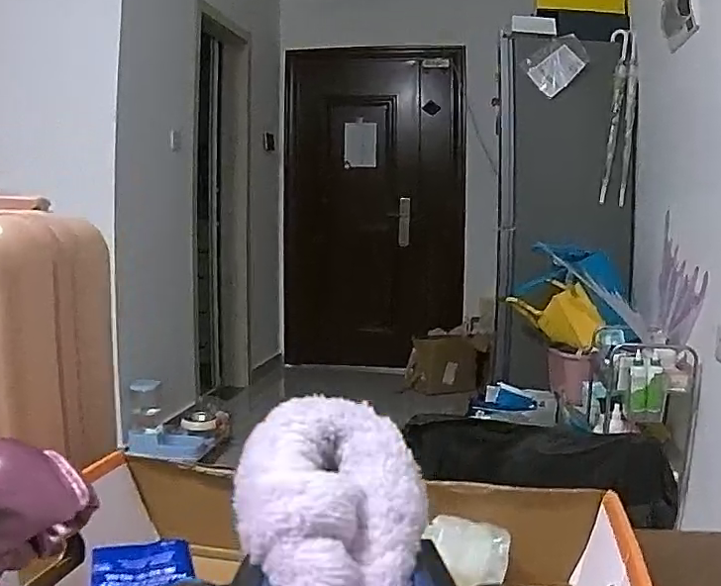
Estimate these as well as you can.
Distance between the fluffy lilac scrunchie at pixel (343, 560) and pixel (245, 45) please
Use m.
roughly 4.32m
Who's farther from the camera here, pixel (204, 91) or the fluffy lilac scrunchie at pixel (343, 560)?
pixel (204, 91)
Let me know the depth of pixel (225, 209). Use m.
roughly 4.09m
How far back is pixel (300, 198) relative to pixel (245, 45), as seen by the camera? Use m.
roughly 0.82m
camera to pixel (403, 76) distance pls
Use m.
roughly 4.73m
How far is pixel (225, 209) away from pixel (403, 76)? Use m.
roughly 1.55m
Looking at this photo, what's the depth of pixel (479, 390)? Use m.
roughly 4.11m
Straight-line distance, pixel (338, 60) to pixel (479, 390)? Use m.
roughly 2.36m
